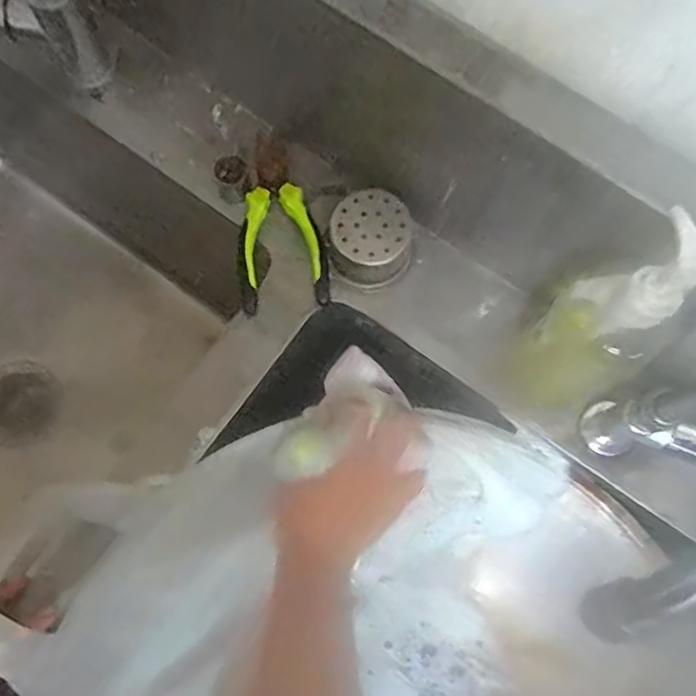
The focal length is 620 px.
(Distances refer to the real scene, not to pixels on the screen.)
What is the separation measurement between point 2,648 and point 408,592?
34.3 centimetres

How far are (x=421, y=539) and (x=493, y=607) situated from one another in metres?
0.091

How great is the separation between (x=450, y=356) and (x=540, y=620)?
0.834 feet

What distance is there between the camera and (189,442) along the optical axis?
475 millimetres

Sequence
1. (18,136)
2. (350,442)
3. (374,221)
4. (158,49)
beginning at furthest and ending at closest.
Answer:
(18,136), (158,49), (374,221), (350,442)

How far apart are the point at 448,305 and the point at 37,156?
0.653m

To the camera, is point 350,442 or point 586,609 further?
point 586,609

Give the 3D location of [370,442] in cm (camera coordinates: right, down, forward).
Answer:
(1.7, 7.1, 45.1)

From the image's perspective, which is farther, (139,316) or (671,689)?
(139,316)

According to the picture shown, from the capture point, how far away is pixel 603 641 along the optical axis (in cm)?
51.9

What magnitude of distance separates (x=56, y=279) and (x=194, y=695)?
0.631 m

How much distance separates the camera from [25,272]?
88.7 centimetres

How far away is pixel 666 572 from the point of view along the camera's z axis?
19.59 inches

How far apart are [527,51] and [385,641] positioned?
485 mm

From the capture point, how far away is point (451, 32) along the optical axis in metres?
0.396

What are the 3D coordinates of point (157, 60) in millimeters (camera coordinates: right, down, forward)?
(-172, -256, 584)

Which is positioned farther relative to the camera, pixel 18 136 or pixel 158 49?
pixel 18 136

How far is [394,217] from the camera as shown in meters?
0.503

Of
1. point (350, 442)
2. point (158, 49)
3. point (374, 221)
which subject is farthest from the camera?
point (158, 49)

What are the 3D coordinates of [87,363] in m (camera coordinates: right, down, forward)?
(-0.369, 0.025, 0.868)

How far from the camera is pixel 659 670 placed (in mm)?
492

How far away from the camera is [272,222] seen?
547mm

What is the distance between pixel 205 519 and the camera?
0.496 meters
